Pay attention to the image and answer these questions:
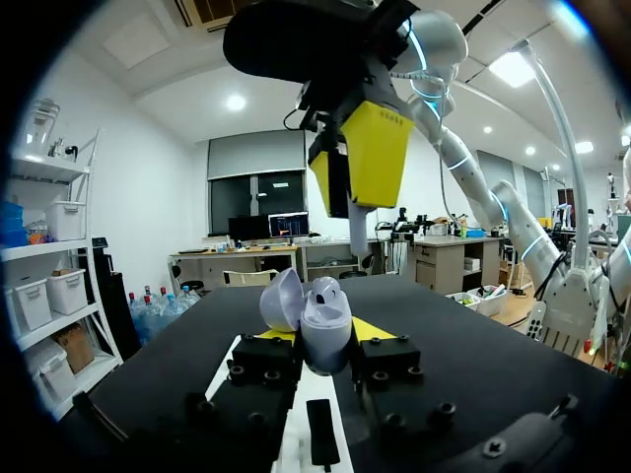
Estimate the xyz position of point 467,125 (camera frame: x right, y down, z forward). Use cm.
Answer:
(215.4, -173.9, 222.4)

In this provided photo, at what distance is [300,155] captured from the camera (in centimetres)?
285.3

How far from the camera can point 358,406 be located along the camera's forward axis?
172 mm

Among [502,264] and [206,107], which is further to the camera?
[502,264]

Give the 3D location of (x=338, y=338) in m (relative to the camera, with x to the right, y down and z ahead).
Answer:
(0.006, 0.045, 0.088)

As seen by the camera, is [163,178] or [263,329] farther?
[163,178]

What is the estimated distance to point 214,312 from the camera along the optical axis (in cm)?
44.1

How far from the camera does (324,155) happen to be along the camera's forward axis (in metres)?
0.104

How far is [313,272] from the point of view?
2.660 m

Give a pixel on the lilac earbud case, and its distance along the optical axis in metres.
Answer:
(324,330), 0.086 metres

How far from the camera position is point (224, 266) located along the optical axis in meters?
2.678

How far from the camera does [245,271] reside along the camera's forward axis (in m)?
2.708

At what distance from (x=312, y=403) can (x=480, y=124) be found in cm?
357.0

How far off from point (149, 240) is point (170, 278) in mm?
590

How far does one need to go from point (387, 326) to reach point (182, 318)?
18.19 inches

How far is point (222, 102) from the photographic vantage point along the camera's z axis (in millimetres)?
1765

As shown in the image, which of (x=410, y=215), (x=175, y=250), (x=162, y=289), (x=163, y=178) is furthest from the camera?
(x=410, y=215)

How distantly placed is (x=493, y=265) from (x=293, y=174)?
9.446ft
